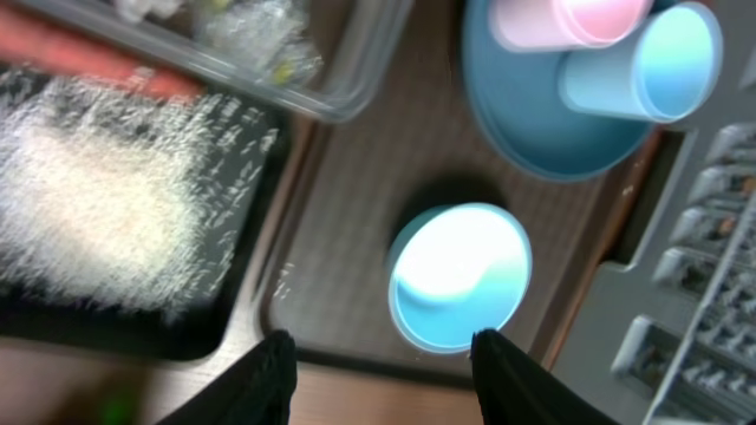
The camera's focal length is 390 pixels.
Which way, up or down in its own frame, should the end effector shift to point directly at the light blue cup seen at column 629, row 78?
To aim directly at the light blue cup seen at column 629, row 78, the end effector must shift, in its own frame, up.
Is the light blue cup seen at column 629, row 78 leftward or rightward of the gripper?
It's right for the light blue cup seen at column 629, row 78.
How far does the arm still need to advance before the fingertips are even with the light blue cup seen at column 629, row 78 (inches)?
8.0 in.
